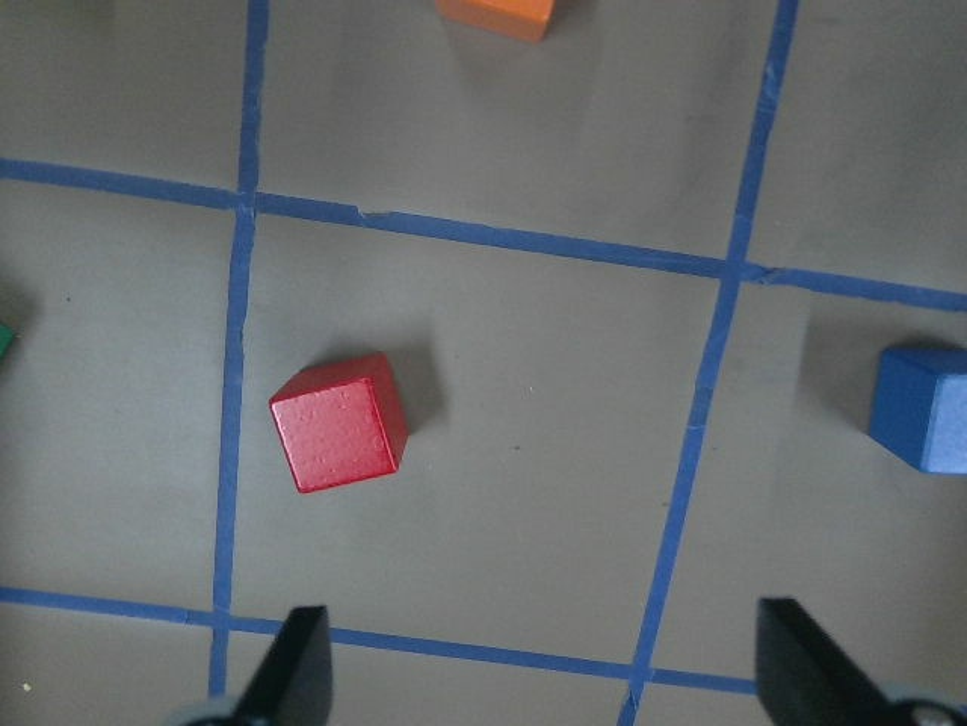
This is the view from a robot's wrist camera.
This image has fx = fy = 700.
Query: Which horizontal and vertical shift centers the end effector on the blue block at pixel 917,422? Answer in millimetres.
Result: Right by 190 mm; up by 13 mm.
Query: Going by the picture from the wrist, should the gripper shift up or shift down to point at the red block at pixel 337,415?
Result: Up.
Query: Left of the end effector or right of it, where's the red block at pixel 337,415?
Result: Left.
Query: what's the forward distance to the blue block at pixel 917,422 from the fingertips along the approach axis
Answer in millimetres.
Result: 174 mm.
